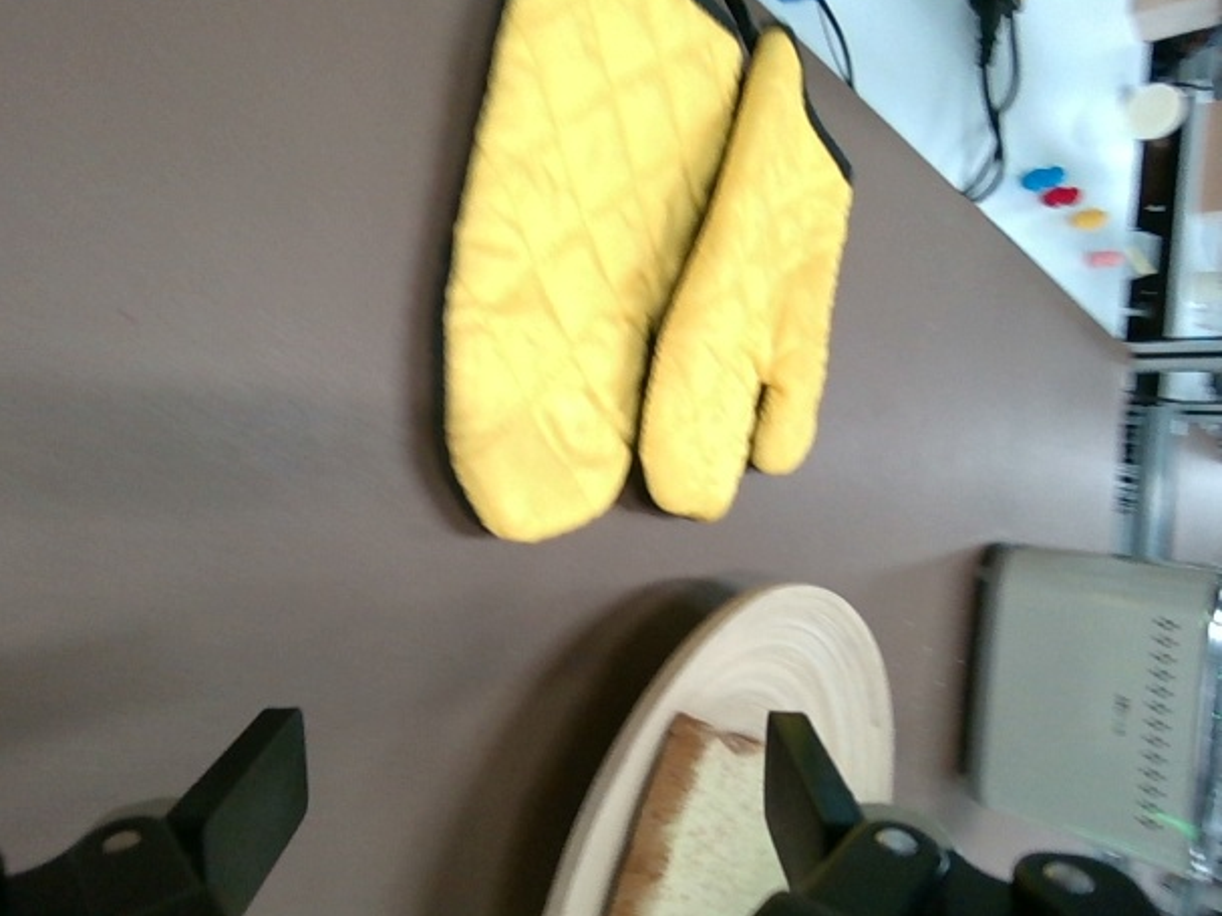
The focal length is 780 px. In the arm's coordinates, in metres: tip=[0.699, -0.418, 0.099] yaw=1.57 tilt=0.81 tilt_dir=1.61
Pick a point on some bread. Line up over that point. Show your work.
Bread: at (701, 864)
Spot straight below the gripper: (305, 658)
Offset right in the image ≈ 0.155 m
Offset up in the image ≈ -0.121 m
Image right, in the arm's axes = (cos(yaw), sin(yaw)) = (cos(1.57), sin(1.57)) = (0.001, 1.000)
Image up, in the arm's axes = (-sin(yaw), cos(yaw)) = (-1.000, 0.001)
Move = offset right · image right + offset up · image up = 0.155 · (0.001, 1.000) + (-0.121) · (-1.000, 0.001) = (0.121, 0.155) m
Target = tip + move = (0.699, -0.418) + (0.121, 0.155) = (0.820, -0.263) m
Distance to move = √(0.121² + 0.155²) = 0.197 m
Lined up already (within 0.02 m)? 0.197 ≥ 0.02, so no
